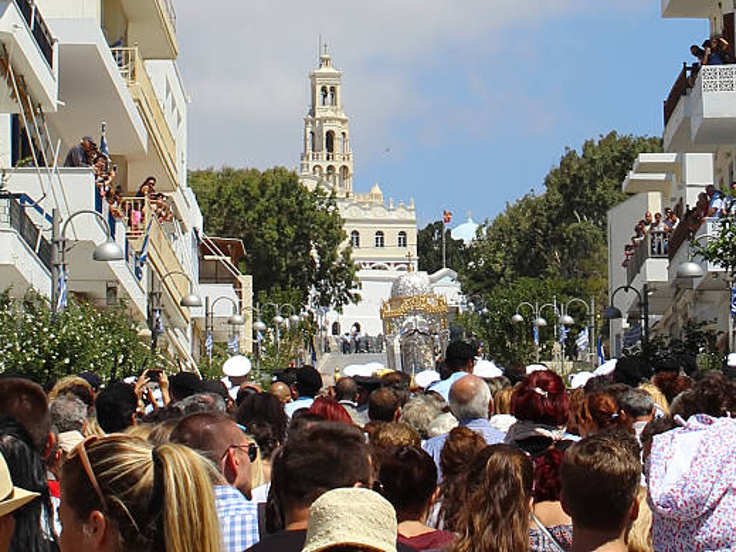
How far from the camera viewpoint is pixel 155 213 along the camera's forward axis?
130 ft

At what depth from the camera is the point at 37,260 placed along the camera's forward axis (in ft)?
87.9

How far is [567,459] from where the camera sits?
21.4 ft

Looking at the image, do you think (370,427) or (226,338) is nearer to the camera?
(370,427)

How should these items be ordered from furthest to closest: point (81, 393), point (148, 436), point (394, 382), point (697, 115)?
point (697, 115)
point (394, 382)
point (81, 393)
point (148, 436)

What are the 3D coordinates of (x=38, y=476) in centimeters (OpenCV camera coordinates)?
(-110, 67, 567)

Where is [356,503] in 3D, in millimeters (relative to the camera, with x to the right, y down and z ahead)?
(-32, 639, 4778)

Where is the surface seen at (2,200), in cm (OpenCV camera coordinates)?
(-549, -113, 2550)

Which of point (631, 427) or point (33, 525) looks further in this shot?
point (631, 427)

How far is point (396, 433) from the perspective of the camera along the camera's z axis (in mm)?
9202

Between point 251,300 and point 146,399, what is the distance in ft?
208

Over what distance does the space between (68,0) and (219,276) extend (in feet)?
143

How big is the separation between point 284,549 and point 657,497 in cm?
159

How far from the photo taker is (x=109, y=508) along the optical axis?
486 cm

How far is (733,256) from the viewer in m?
21.2

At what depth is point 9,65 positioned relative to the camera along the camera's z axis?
23.9m

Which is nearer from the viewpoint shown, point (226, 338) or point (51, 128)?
point (51, 128)

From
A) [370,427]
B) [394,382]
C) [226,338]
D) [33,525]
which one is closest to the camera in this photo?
[33,525]

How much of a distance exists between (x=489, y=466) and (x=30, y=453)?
1.96m

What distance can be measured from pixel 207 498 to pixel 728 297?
111ft

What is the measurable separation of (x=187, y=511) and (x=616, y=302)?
232 feet

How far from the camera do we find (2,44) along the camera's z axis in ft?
76.7

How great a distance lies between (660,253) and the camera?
45.0 m
